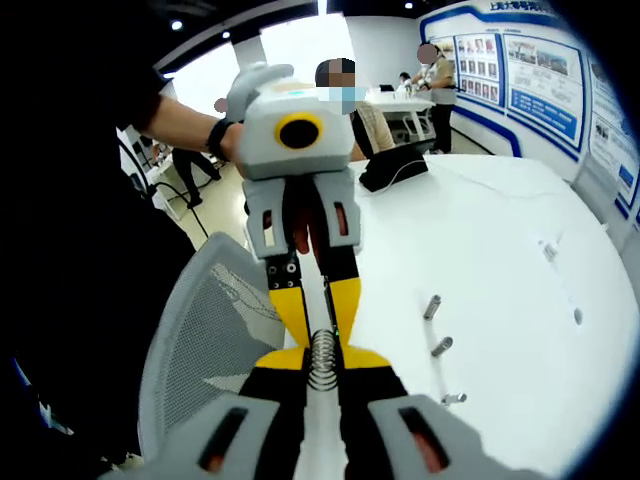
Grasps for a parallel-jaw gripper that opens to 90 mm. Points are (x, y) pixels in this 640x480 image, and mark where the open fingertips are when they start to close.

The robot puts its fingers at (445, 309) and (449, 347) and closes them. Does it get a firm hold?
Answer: No

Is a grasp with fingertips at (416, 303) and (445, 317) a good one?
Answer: Yes

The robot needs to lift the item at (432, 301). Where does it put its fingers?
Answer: [[417, 304], [446, 316]]

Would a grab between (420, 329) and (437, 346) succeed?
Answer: No

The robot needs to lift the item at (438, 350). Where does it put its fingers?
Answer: [[434, 368], [446, 329]]

